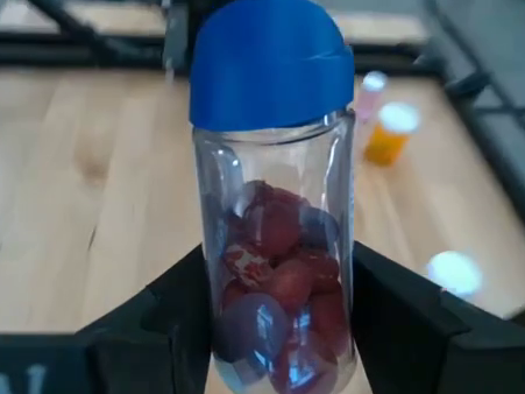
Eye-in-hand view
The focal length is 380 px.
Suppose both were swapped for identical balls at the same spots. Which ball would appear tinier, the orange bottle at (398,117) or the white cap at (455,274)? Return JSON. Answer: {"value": "the orange bottle"}
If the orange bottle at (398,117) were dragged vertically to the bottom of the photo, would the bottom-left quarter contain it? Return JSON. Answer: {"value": "no"}
